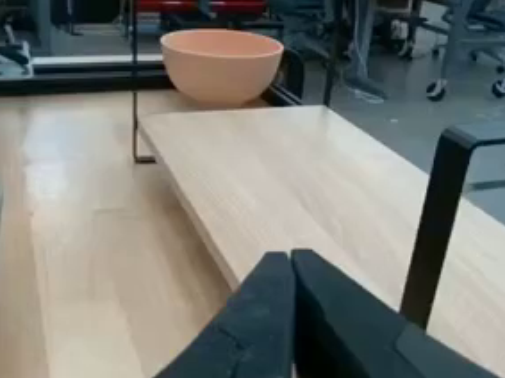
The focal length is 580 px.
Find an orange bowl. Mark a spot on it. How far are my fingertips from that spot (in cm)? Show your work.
Where the fingertips would meet: at (285, 275), depth ≈ 10.9 cm
Orange bowl: at (220, 63), depth ≈ 63.7 cm
Forward = object depth - fingertip depth = 63.7 - 10.9 = 52.8 cm
Right of the fingertips ≈ -2.0 cm
Down from the fingertips ≈ -14.3 cm
Total distance = √(forward² + right² + down²) = √(52.8² + (-2.0)² + (-14.3)²) = 54.7 cm
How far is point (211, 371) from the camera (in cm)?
6.2
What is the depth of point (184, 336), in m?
0.33
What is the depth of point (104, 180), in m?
0.51
